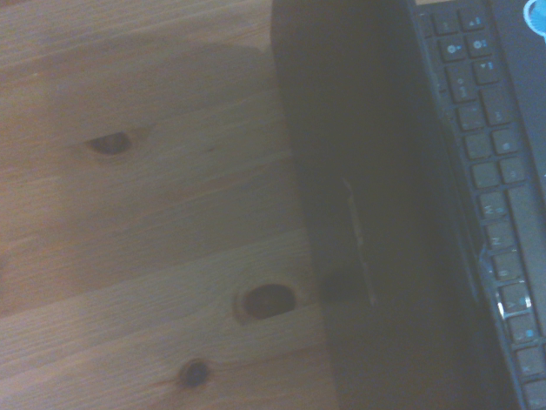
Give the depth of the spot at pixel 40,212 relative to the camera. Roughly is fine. Approximately 33 centimetres.
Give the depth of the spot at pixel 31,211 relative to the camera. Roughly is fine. Approximately 33 centimetres.
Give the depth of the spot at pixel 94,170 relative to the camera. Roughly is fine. Approximately 33 centimetres.
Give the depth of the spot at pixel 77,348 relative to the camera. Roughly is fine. Approximately 31 centimetres.
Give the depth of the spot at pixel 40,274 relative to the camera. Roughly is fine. Approximately 32 centimetres.
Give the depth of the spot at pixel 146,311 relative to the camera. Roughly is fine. Approximately 32 centimetres.
